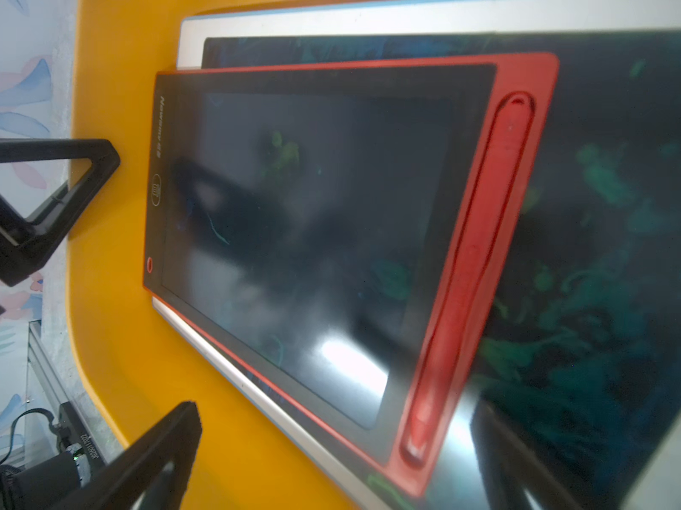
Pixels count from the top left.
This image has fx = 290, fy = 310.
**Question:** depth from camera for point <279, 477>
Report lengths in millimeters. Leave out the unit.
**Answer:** 145

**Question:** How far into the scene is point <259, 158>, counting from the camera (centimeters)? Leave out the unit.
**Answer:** 13.9

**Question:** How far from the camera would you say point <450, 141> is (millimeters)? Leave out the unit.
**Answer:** 90

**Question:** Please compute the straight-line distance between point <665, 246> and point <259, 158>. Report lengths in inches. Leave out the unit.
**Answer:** 5.6

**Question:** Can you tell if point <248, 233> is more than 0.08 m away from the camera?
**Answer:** yes

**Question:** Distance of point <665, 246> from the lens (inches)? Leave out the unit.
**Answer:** 2.6

